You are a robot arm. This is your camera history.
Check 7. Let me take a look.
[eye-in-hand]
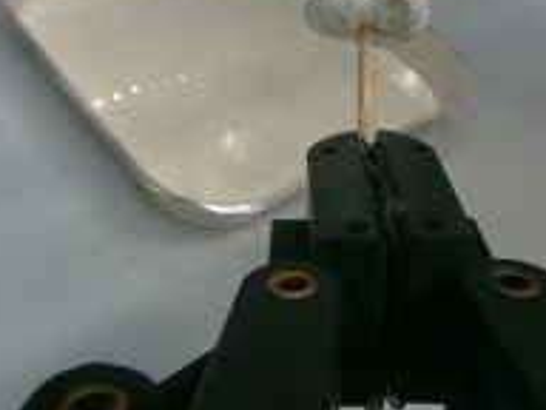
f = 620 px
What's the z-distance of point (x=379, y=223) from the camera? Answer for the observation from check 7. Depth: 8.4 cm.
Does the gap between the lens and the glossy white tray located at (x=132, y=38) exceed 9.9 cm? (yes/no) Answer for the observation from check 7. yes
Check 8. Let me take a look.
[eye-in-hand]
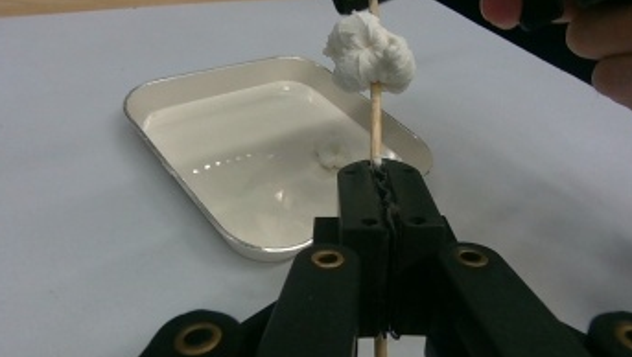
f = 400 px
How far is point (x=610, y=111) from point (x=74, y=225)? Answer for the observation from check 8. I get 49.3 cm.
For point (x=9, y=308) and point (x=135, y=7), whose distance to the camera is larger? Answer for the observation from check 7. Point (x=135, y=7) sits farther back.
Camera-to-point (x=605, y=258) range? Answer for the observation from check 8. Looks like 24.4 cm.
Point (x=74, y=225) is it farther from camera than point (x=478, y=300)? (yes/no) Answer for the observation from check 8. yes
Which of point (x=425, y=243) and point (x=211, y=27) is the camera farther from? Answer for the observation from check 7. That would be point (x=211, y=27).
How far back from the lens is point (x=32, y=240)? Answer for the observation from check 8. It's about 18.3 cm away.
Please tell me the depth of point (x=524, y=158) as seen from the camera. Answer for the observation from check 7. It's about 25.1 cm away.
